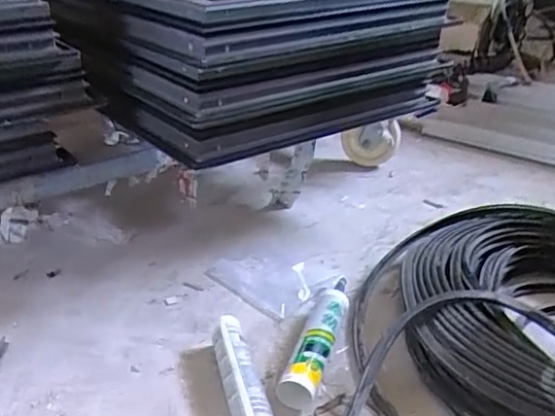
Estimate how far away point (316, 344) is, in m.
0.806
